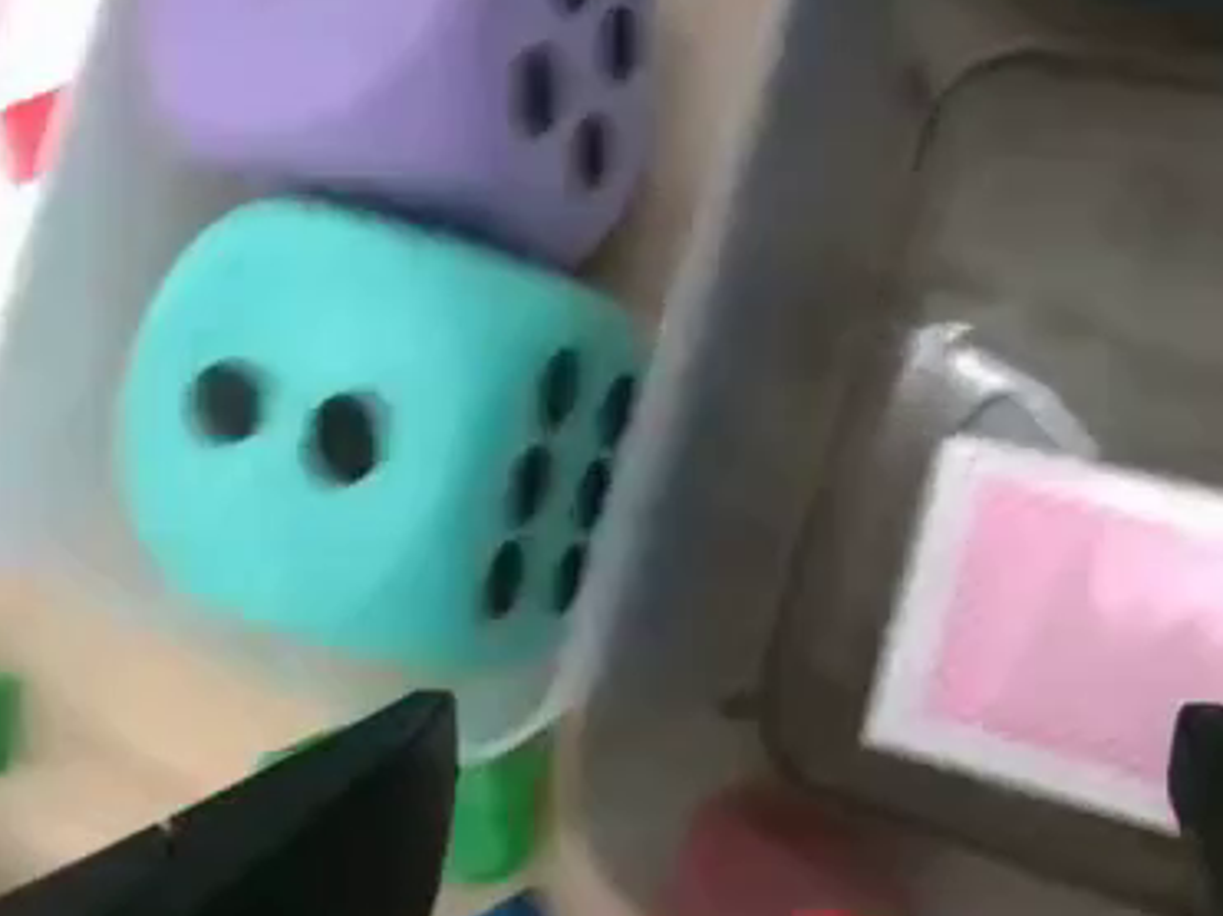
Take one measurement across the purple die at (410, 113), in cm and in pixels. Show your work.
Real size: about 9.7 cm
Edges: (156, 113), (644, 113)
Size in pixels = 644 - 156 = 488 px
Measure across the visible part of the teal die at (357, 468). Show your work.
Real size: about 7.6 cm
Edges: (309, 638), (424, 232)
Size in pixels = sqrt((424 - 309)^2 + (638 - 232)^2) = 422 px
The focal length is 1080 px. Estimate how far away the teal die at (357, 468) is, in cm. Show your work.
Distance = focal length * real size / size in pixels = 1080 * 7.6 / 422 = 19.5 cm
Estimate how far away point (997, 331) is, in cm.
24.1
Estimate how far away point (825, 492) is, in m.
0.250
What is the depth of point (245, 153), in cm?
19.9
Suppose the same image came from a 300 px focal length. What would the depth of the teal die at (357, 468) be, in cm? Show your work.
Distance = focal length * real size / size in pixels = 300 * 7.6 / 422 = 5.4 cm
